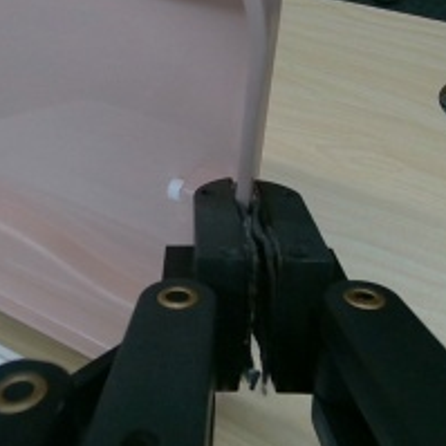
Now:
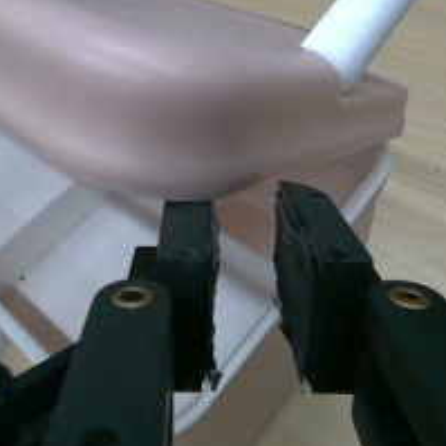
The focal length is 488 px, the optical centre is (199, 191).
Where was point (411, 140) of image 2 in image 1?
hidden
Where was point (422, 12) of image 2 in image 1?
hidden
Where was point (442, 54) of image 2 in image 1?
[280, 130]
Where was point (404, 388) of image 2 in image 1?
on the gripper
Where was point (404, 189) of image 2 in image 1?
hidden
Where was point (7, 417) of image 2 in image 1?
on the gripper
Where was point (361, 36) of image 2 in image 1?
out of view
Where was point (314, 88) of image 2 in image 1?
out of view
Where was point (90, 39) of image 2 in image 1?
out of view
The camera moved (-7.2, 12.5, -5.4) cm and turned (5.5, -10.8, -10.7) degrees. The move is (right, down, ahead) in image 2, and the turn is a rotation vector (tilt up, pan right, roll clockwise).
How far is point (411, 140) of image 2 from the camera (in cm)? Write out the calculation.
Same point in image 1: hidden, so can't triangulate
Estimated depth ≈ 36.5 cm
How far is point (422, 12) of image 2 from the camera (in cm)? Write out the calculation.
Same point in image 1: hidden, so can't triangulate
Estimated depth ≈ 45.8 cm
